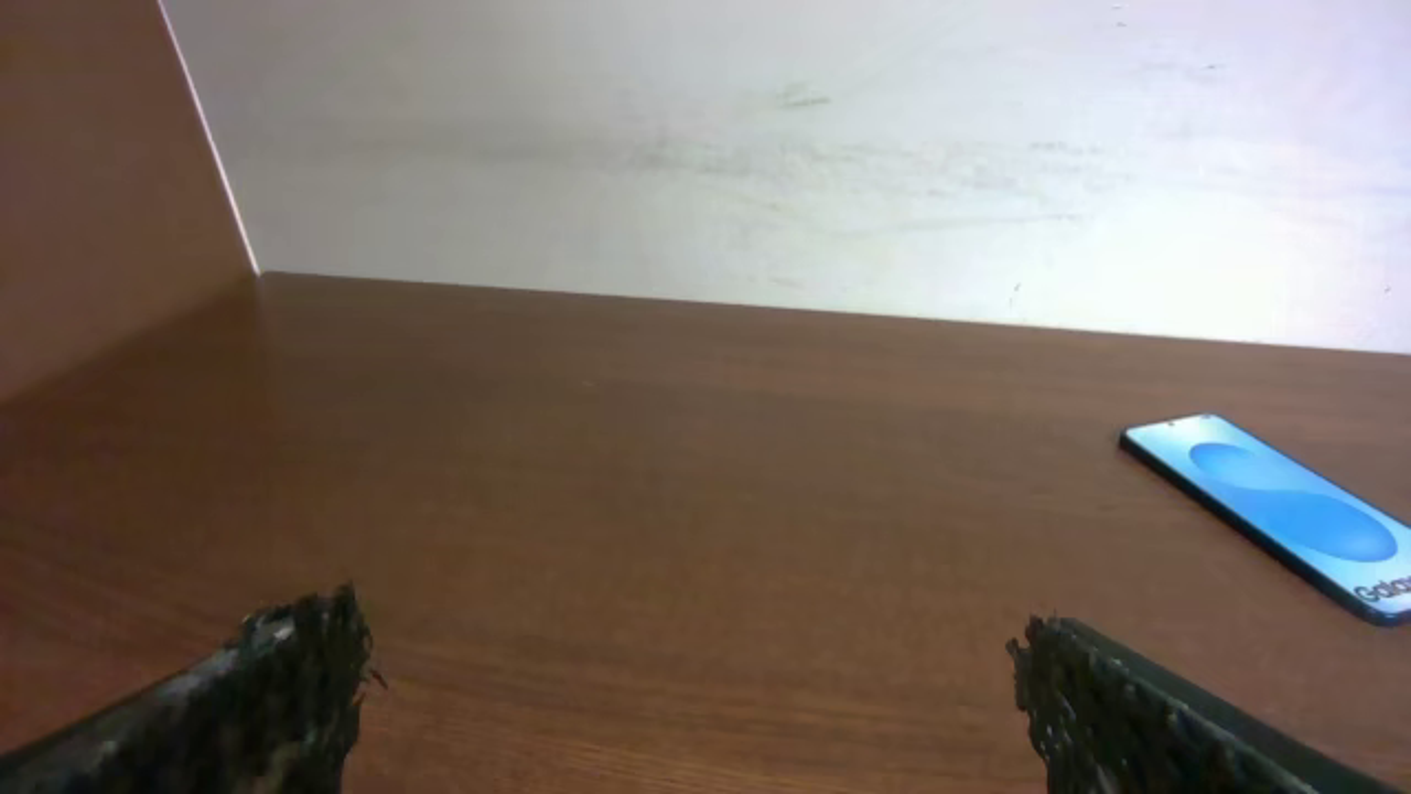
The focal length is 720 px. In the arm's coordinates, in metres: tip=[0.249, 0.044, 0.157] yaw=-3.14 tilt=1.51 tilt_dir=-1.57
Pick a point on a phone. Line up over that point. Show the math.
Phone: pixel (1330, 537)
Where the gripper would land: below the image
Error right in the image ≈ 0.313 m
Error up in the image ≈ 0.211 m
Image right, in the arm's axes = (cos(yaw), sin(yaw)) = (cos(-3.14), sin(-3.14)) = (-1.000, -0.002)
Image up, in the arm's axes = (-sin(yaw), cos(yaw)) = (0.002, -1.000)
Move = error right * image right + error up * image up = 0.313 * (-1.000, -0.002) + 0.211 * (0.002, -1.000) = (-0.313, -0.212) m
Target = tip + move = (0.249, 0.044) + (-0.313, -0.212) = (-0.064, -0.168) m
Length of the move = sqrt((-0.313)^2 + (-0.212)^2) = 0.378 m
Lined up before moving (within 0.02 m)? 0.378 >= 0.02, so no
